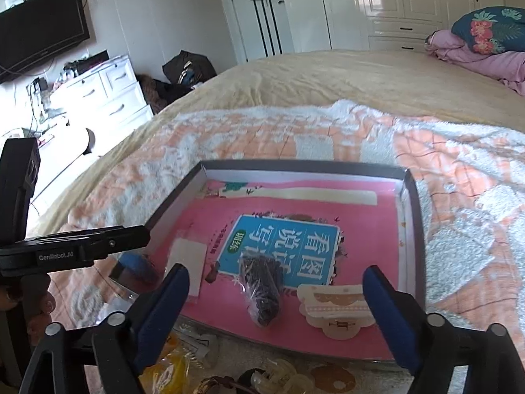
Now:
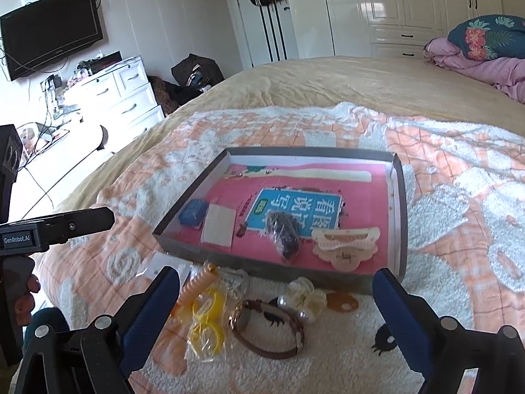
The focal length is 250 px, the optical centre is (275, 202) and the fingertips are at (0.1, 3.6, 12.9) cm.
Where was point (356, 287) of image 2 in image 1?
[354, 363]
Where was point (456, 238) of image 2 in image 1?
[482, 286]
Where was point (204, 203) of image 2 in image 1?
[171, 233]
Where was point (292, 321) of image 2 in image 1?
out of view
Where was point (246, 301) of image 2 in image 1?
[213, 378]
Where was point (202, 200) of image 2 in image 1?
[169, 227]
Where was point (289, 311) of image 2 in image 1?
out of view
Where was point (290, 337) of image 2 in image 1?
out of view
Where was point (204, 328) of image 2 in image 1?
out of view
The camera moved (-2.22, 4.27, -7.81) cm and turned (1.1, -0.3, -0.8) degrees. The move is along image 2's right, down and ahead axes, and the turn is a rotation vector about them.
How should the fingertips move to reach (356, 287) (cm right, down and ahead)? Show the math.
Same point in image 1: (354, 363)
Lens distortion: too large to triangulate
Depth by eye: about 22.7 cm
Right of the camera: about 7.9 cm
Down from the camera: about 8.4 cm
Offset = (right, down, depth) - fingertips = (7.9, 8.4, 22.7) - (0.1, 3.6, 12.9) = (7.8, 4.8, 9.8) cm
Is that point where the fingertips would close? no
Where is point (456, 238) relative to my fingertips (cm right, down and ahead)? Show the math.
Same point in image 1: (482, 286)
Lens distortion: too large to triangulate
Depth by eye: about 24.3 cm
Right of the camera: about 22.0 cm
Down from the camera: about 4.3 cm
Offset = (right, down, depth) - fingertips = (22.0, 4.3, 24.3) - (0.1, 3.6, 12.9) = (21.9, 0.7, 11.4) cm
Is that point where the fingertips would close? no
